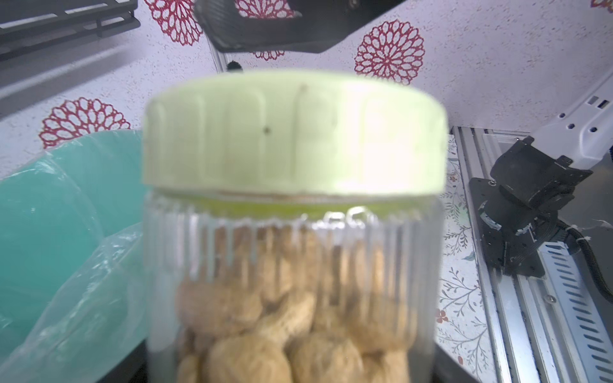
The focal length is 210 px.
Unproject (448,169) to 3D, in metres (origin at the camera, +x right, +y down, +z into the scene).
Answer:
(0.367, -0.042, 0.500)

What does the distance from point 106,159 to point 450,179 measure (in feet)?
2.056

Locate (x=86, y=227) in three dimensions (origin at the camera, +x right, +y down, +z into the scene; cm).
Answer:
(-24.1, 4.2, 25.2)

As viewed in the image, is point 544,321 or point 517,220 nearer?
point 544,321

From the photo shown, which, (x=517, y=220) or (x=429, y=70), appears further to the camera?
(x=429, y=70)

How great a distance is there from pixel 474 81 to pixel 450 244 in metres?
0.413

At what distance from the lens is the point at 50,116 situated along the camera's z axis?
0.399m

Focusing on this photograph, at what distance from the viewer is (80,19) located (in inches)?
14.07

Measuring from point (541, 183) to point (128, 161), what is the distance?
1.853ft

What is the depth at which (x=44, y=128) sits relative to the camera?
0.394m

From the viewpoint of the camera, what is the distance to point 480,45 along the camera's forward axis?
0.492m

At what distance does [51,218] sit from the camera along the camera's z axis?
227mm

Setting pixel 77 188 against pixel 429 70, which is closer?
pixel 77 188

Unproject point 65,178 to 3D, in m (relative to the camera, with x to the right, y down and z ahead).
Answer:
(-0.254, -0.012, 0.240)

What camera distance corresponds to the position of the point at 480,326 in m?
0.303

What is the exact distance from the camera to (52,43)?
33.4 cm

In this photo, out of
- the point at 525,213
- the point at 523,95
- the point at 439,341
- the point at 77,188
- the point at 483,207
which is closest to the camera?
the point at 77,188

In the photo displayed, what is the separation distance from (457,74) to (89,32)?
2.578 ft

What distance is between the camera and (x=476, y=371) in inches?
10.67

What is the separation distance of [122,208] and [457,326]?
48.7cm

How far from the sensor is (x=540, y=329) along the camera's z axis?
296 mm

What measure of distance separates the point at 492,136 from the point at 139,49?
92.1 centimetres

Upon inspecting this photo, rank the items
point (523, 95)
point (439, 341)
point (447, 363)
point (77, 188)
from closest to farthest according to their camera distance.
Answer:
point (447, 363)
point (77, 188)
point (439, 341)
point (523, 95)
